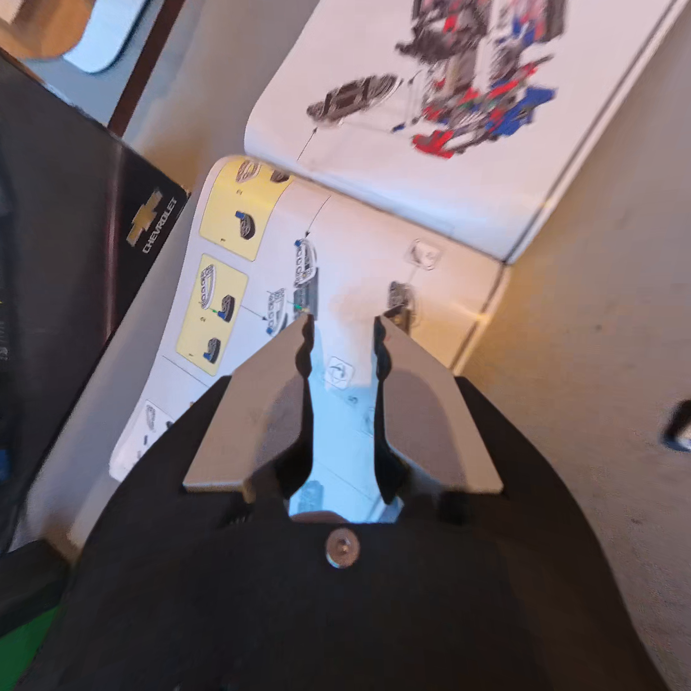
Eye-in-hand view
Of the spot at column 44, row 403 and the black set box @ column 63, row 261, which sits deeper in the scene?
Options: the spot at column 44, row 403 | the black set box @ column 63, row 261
the spot at column 44, row 403
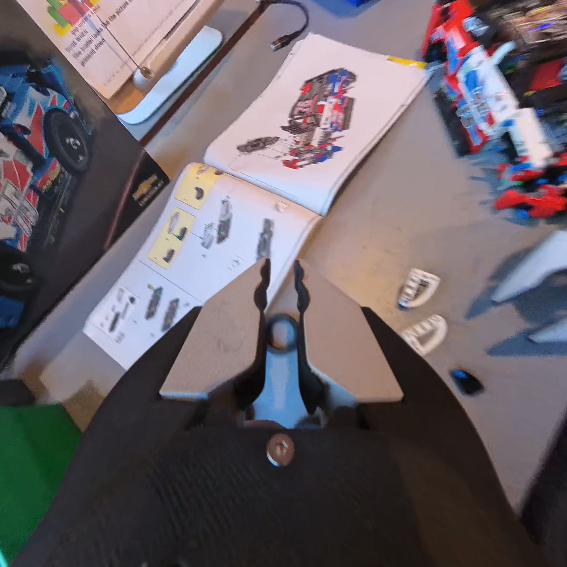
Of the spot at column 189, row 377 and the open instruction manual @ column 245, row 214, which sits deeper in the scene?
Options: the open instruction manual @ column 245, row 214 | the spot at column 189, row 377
the open instruction manual @ column 245, row 214
